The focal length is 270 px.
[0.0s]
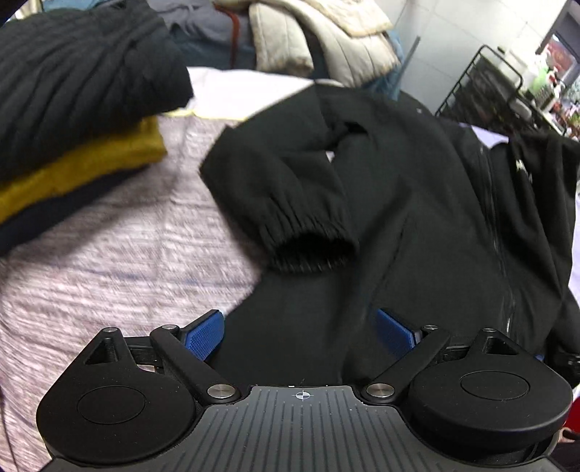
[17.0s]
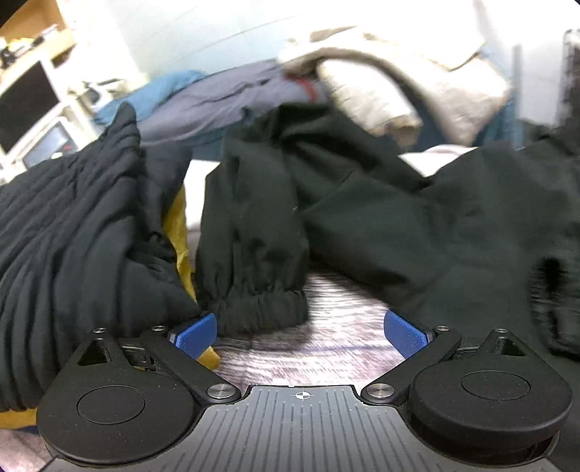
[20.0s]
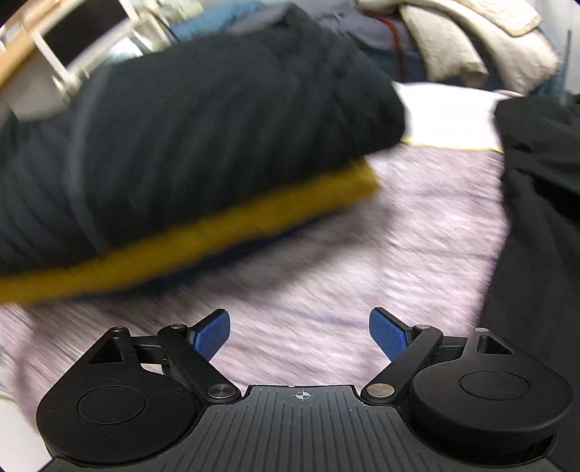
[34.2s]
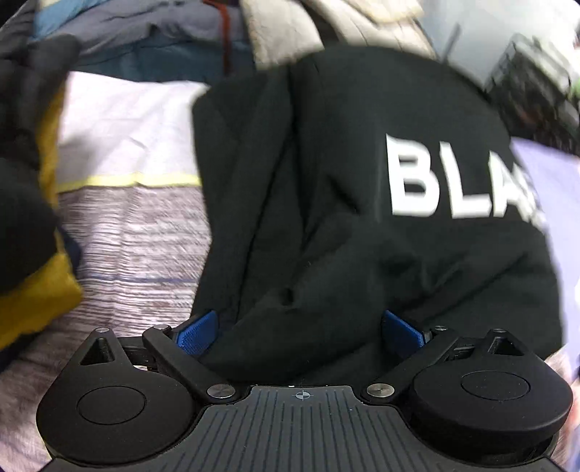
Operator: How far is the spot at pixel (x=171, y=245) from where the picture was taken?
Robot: roughly 20.2 centimetres
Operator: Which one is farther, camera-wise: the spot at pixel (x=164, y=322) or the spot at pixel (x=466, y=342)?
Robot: the spot at pixel (x=164, y=322)
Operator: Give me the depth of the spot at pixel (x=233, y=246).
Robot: roughly 17.5 centimetres
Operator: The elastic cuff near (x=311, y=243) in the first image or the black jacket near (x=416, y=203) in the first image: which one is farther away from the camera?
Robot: the black jacket
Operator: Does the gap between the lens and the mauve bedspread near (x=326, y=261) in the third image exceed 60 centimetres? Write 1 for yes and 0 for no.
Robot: 0
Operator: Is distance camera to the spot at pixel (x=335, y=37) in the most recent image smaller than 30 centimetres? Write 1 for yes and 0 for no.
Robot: 0
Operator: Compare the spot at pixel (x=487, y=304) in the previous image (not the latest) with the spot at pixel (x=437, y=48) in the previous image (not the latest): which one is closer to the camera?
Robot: the spot at pixel (x=487, y=304) in the previous image (not the latest)
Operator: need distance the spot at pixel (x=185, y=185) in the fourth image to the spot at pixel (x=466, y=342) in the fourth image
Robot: roughly 24.2 centimetres
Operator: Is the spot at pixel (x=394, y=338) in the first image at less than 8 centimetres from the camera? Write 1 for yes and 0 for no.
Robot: 0
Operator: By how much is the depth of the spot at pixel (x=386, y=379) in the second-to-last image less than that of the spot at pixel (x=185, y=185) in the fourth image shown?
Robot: 16.4 centimetres
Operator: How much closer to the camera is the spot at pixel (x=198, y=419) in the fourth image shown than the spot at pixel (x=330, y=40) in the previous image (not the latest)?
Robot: 14.0 centimetres
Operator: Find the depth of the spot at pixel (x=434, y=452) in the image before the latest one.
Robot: roughly 3.8 centimetres
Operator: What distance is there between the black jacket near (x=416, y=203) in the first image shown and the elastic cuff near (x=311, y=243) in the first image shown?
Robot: roughly 17.3 centimetres
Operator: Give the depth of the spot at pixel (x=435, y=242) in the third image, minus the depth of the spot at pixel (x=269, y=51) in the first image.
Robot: -34.3 centimetres
